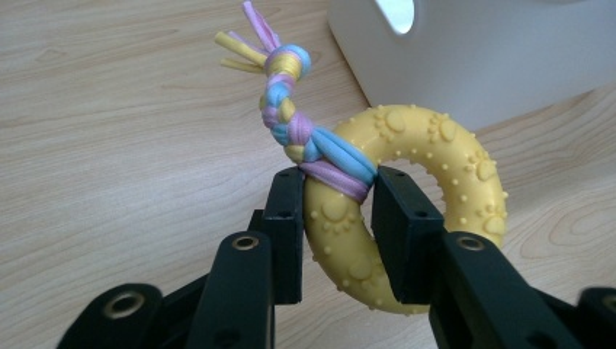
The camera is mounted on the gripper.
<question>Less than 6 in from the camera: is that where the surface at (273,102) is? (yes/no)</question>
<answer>Yes.</answer>
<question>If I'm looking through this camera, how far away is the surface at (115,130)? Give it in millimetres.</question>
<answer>244 mm.</answer>
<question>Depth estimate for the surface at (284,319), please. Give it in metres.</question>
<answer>0.208 m.</answer>
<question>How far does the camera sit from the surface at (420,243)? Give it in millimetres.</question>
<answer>72 mm.</answer>
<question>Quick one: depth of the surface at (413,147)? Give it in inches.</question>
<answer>3.6 in.</answer>
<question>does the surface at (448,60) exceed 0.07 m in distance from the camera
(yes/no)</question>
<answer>Yes.</answer>
